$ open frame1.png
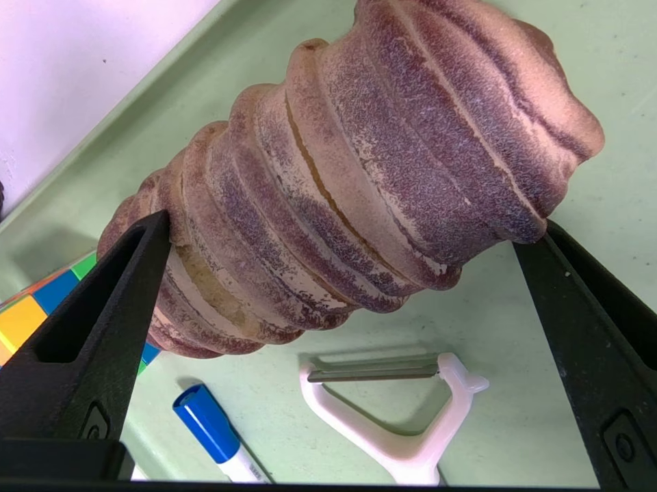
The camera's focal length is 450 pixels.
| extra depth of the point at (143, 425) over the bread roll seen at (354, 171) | 178 millimetres |
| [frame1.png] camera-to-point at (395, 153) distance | 79 millimetres |
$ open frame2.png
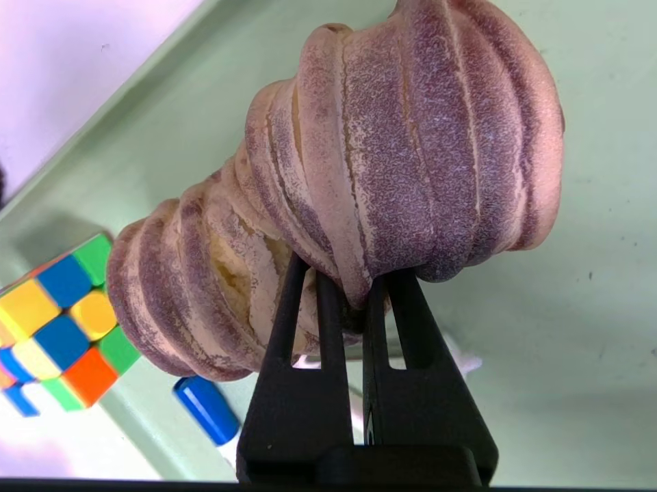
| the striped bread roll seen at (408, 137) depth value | 81 millimetres |
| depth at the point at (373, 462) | 62 millimetres |
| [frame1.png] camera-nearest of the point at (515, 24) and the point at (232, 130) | The point at (515, 24) |
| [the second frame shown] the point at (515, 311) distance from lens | 144 millimetres |
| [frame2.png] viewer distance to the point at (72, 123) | 179 millimetres |
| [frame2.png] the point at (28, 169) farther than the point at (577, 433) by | 46 millimetres |
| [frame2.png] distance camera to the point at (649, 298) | 127 millimetres |
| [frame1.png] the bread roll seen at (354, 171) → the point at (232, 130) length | 32 millimetres |
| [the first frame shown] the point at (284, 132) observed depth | 87 millimetres |
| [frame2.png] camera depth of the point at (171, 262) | 115 millimetres |
